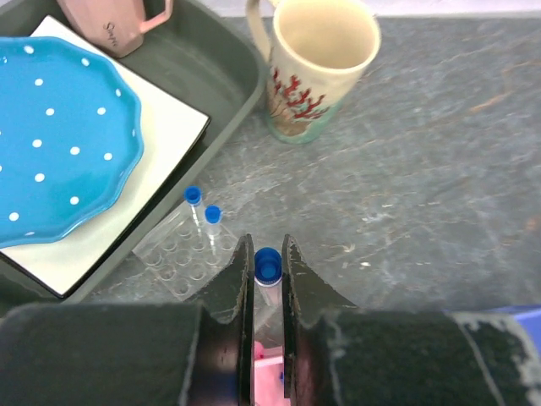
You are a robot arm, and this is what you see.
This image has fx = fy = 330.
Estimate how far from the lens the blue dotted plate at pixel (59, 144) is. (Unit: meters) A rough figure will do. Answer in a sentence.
The camera sees the blue dotted plate at pixel (59, 144) at a depth of 0.30 metres.
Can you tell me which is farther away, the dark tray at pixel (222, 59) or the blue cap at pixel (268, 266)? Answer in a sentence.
Between the dark tray at pixel (222, 59) and the blue cap at pixel (268, 266), the one lying at greater depth is the dark tray.
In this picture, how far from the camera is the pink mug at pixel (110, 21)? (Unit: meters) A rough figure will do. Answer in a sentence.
Looking through the camera, the pink mug at pixel (110, 21) is about 0.34 metres away.
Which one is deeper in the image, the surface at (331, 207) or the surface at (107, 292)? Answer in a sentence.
Of the pair the surface at (107, 292) and the surface at (331, 207), the one farther out is the surface at (331, 207).
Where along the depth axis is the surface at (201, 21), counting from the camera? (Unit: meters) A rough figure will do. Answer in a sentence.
The camera is separated from the surface at (201, 21) by 0.37 metres.
